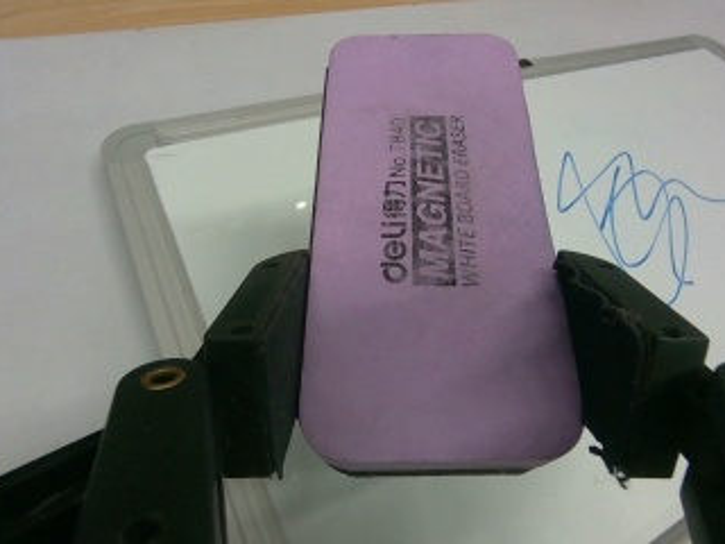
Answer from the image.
depth of the eraser at (433, 243) (centimetres): 9.2
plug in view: no
